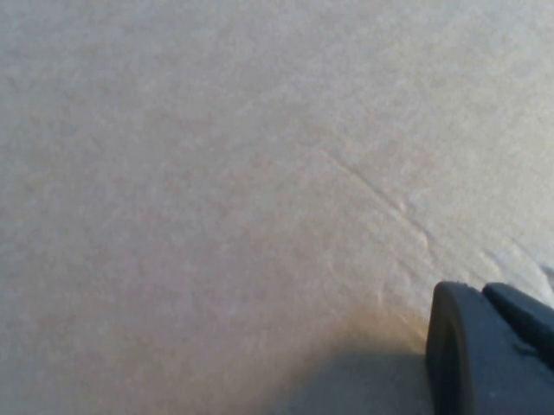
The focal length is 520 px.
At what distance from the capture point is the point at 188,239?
15.5 cm

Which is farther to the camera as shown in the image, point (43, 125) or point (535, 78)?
point (535, 78)

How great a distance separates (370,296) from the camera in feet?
0.500

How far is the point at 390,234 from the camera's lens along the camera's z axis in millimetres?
165

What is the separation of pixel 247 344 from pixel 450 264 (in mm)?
68

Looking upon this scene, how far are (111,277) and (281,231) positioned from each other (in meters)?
0.051

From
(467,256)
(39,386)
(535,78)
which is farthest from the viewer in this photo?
(535,78)

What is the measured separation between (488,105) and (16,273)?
173 mm

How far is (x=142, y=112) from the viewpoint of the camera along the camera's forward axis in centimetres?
17.8

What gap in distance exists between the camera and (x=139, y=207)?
0.520ft

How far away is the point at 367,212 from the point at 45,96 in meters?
0.114

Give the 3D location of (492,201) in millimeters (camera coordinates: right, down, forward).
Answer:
(74, -5, 178)

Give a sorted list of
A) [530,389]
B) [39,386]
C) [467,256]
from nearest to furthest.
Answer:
1. [530,389]
2. [39,386]
3. [467,256]

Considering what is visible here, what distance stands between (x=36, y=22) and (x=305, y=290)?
140mm

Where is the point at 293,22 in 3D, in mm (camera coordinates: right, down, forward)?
(9, -77, 211)

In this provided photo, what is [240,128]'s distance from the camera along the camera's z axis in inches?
7.06

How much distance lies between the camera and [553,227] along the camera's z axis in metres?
0.175

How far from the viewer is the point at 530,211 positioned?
177mm

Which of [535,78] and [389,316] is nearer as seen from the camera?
[389,316]

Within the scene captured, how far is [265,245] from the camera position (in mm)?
156

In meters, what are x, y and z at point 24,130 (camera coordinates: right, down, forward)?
(-0.079, -0.027, 0.169)

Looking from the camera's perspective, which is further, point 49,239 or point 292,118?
point 292,118
